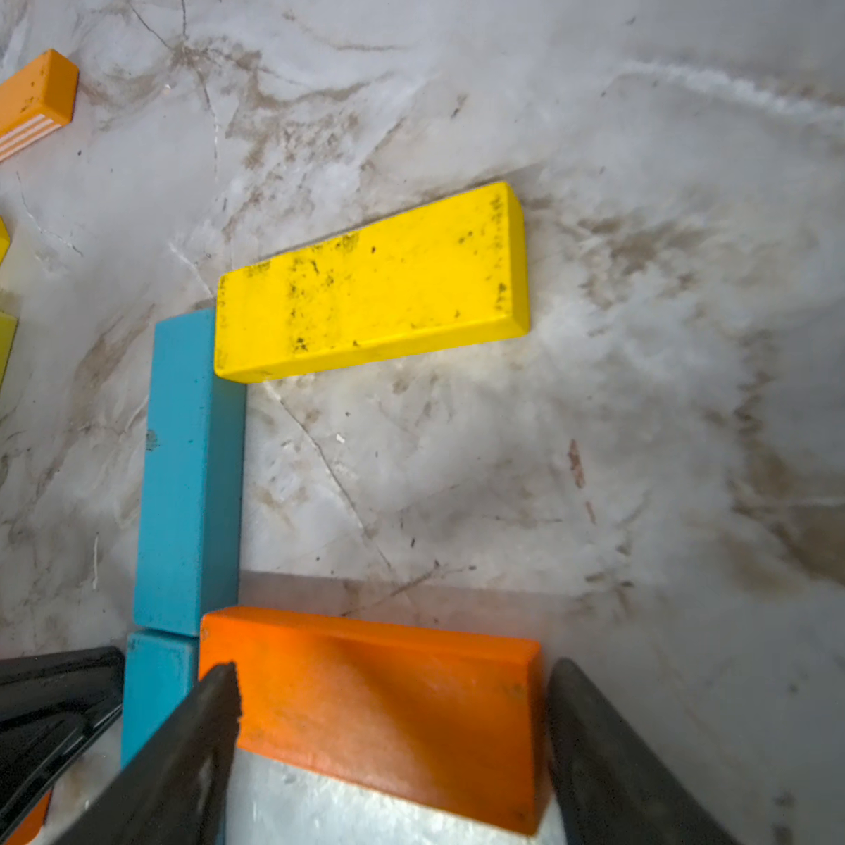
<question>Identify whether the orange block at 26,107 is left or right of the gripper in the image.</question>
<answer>left</answer>
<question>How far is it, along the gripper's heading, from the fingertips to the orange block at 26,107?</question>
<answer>0.208 meters</answer>
